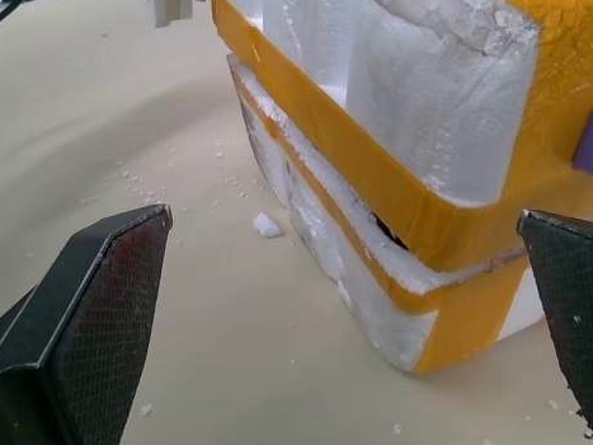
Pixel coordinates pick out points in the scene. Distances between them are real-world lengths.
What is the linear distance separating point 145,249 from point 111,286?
15 mm

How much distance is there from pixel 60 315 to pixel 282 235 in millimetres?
308

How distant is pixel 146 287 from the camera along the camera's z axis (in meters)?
0.087

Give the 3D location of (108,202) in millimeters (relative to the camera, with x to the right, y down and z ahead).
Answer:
(-154, -16, 403)

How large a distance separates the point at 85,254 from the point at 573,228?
0.261 ft

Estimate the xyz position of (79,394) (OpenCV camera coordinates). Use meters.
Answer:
(-0.027, 0.022, 0.063)

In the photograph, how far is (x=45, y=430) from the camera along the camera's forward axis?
0.060 meters

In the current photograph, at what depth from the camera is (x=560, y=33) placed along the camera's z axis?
0.113 m

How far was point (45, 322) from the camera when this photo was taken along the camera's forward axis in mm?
61

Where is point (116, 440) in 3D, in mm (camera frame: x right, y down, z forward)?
(-26, 32, 73)

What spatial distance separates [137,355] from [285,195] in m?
0.273

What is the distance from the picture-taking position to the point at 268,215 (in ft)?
1.255

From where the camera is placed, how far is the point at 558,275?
0.091m

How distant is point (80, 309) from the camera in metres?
0.063

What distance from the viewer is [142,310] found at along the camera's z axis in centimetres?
8.5

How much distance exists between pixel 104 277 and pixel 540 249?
78 millimetres

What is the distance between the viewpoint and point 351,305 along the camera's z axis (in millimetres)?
306
